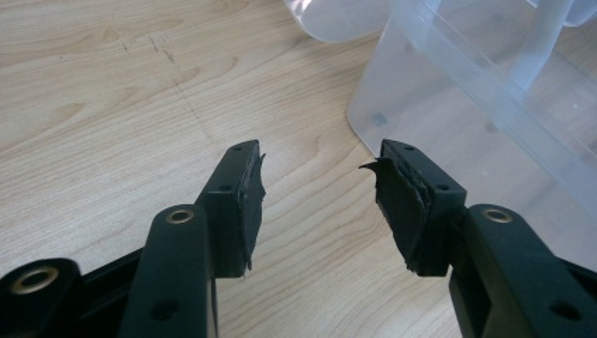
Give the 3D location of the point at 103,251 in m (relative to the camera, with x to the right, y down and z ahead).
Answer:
(-0.105, 0.044, 0.164)

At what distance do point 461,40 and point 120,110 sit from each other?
20.9 cm

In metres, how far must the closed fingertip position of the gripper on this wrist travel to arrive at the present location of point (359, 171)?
0.120

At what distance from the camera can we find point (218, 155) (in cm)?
20.5

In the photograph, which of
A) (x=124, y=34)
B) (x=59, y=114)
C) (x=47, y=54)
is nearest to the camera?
(x=59, y=114)

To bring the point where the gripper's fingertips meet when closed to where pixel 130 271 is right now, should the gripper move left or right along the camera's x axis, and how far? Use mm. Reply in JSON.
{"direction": "left", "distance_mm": 42}

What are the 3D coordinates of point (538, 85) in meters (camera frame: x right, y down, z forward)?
(0.252, -0.088, 0.319)

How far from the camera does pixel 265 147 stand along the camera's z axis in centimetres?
21.6

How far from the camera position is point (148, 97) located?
216 mm

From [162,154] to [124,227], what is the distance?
0.051 m

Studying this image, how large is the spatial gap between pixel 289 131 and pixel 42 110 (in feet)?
0.531

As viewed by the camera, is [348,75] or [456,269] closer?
[456,269]

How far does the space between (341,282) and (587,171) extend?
12.6cm

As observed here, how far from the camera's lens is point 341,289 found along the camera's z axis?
0.179 metres

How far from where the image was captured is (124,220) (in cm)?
17.3

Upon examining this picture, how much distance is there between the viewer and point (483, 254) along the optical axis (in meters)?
0.063

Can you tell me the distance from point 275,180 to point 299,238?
4.1cm

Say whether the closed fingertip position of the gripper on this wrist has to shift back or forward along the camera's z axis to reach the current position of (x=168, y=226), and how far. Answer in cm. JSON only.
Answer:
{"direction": "back", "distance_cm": 3.8}

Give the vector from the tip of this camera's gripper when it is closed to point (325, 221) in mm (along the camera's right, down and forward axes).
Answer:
(13, 39, 89)

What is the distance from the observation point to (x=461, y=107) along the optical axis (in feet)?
0.514

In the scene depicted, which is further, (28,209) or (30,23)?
(30,23)

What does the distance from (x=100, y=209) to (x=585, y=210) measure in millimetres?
240

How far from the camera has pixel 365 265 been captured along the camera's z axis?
18.8 centimetres

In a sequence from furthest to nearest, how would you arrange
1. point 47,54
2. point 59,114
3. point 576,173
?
point 47,54, point 59,114, point 576,173

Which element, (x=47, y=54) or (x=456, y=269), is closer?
(x=456, y=269)

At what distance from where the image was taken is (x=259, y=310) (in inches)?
6.48

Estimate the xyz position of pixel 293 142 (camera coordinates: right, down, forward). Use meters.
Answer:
(-0.004, -0.019, 0.222)
